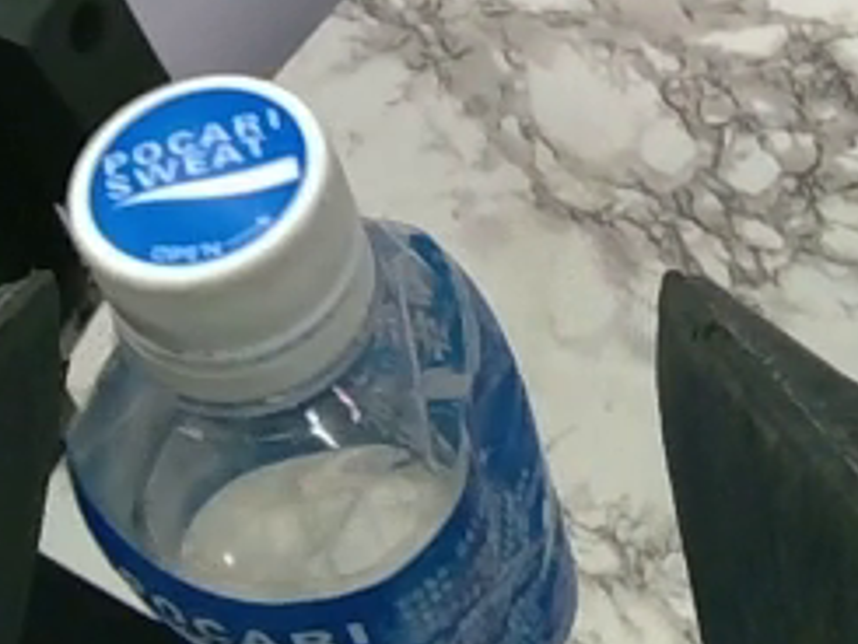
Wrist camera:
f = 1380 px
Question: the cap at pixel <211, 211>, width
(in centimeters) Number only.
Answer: 2.7

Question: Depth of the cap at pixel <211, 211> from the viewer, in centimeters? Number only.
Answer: 14.0

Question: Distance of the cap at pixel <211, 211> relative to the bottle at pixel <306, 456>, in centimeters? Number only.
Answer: 3.9

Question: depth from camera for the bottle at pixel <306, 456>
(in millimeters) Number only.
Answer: 163

